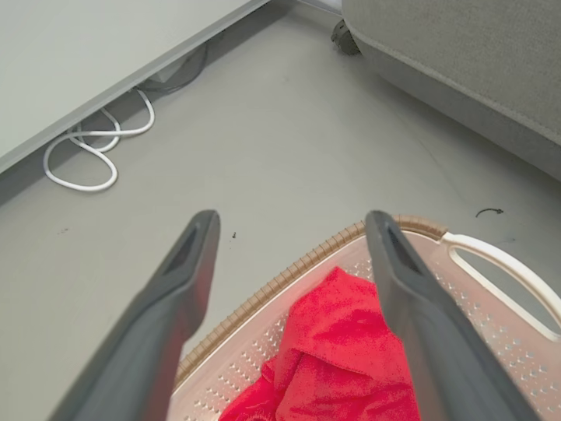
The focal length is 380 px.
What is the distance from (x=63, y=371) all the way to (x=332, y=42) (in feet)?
2.152

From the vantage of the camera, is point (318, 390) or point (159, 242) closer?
point (318, 390)

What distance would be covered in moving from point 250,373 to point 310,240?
0.188 m

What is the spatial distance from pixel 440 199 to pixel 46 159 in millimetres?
620

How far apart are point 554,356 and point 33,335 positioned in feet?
1.812

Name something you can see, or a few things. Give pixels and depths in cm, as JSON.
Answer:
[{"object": "red clothing", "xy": [343, 394], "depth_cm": 27.7}]

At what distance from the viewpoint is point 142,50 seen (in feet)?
1.934

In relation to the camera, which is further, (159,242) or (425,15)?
(159,242)

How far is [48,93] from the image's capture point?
53.9cm

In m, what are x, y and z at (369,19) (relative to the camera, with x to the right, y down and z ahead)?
(0.114, -0.243, 0.465)

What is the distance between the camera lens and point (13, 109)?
1.708 ft

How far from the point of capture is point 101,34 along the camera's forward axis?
53.7 centimetres

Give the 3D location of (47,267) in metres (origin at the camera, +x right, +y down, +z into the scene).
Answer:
(-0.318, 0.077, 0.534)

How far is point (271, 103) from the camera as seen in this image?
635mm

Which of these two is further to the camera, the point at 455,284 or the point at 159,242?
the point at 159,242

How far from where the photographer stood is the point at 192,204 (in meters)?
0.551

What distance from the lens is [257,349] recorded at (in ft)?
1.114

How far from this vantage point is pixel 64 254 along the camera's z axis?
21.33 inches
